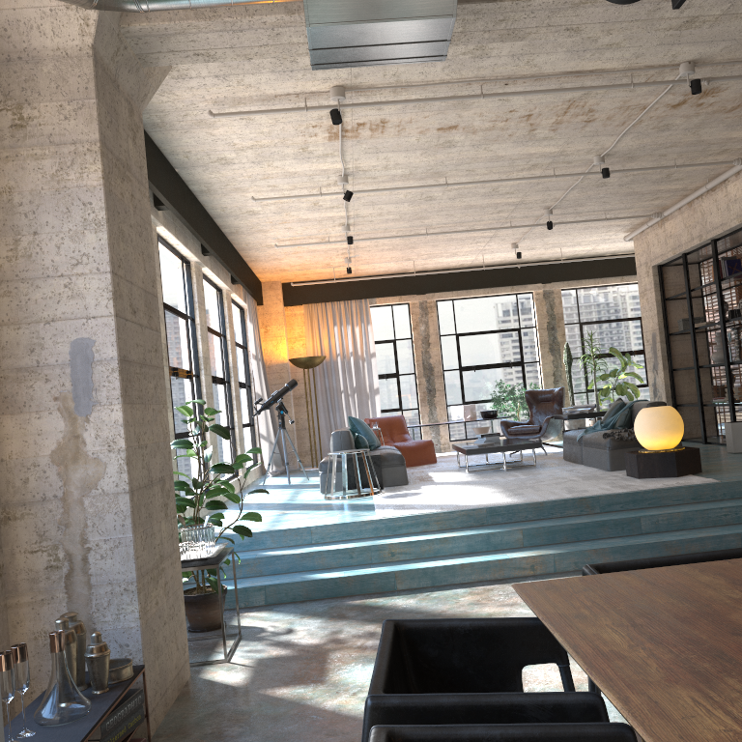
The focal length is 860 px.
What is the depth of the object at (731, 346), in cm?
1131.4
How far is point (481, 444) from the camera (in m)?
10.472
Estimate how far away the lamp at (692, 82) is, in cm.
628.4
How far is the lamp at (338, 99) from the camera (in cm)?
611.9
